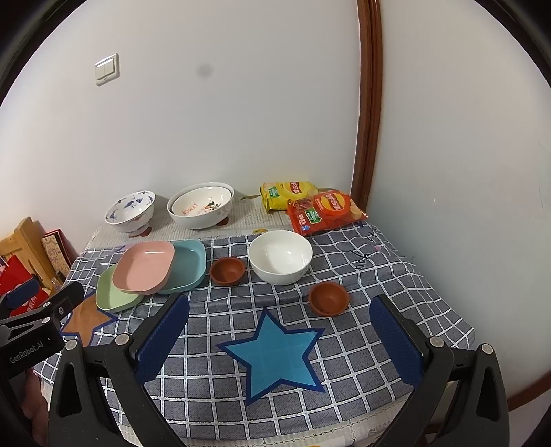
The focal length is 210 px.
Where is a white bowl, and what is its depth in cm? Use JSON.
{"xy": [280, 256], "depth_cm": 43.8}
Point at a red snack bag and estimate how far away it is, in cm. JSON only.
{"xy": [325, 211], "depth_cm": 50.9}
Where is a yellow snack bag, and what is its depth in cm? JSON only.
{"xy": [288, 194], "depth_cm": 59.5}
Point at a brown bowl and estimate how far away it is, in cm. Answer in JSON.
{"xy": [227, 270], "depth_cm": 42.1}
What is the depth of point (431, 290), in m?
0.396
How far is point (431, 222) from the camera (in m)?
0.448
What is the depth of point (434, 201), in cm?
42.4
